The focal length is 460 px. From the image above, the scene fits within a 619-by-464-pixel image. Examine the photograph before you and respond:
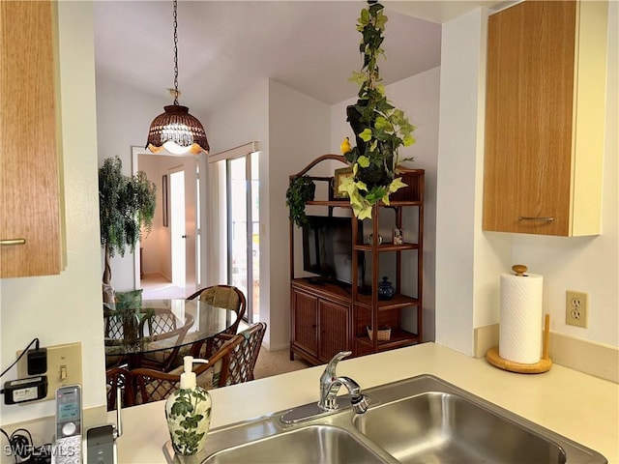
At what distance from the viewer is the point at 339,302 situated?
3564mm

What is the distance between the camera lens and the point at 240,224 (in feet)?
17.9

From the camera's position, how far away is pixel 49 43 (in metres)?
0.70

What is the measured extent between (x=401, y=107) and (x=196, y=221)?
3.64 m

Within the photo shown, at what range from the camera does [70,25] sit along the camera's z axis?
979 millimetres

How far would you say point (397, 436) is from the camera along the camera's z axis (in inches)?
52.3

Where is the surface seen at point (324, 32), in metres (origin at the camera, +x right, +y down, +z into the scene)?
(0.10, -1.40, 3.20)

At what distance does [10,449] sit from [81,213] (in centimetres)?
51

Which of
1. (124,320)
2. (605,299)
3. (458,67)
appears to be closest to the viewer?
(605,299)

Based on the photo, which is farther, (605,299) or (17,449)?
(605,299)

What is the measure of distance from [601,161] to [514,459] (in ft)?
3.00

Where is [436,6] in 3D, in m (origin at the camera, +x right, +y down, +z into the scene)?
(0.44, -0.79, 1.60)

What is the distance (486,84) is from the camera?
1.60 m

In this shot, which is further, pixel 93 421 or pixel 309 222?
pixel 309 222

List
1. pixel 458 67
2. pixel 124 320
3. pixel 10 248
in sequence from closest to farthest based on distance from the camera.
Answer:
pixel 10 248 → pixel 458 67 → pixel 124 320

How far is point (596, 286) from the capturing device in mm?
1448

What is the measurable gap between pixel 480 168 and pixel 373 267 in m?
1.66

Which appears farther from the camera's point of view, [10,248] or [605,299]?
[605,299]

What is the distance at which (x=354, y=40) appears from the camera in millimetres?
3213

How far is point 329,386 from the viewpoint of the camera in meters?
1.23

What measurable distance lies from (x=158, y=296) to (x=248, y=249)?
9.40ft

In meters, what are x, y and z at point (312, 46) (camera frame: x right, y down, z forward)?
(0.03, -1.40, 3.46)

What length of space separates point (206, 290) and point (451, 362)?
2561 mm
